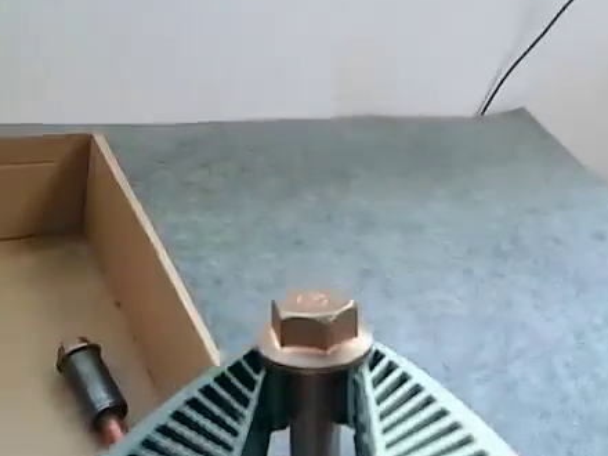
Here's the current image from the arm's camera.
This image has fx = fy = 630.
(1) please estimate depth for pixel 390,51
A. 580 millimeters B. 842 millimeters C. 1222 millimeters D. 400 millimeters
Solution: A. 580 millimeters
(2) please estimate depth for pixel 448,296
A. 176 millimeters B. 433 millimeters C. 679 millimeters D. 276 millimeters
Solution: B. 433 millimeters
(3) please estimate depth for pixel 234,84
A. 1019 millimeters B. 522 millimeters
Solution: B. 522 millimeters
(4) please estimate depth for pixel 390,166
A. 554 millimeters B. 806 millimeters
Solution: A. 554 millimeters
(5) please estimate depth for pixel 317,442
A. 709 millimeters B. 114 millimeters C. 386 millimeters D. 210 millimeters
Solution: B. 114 millimeters
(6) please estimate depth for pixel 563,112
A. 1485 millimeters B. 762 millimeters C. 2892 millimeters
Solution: B. 762 millimeters
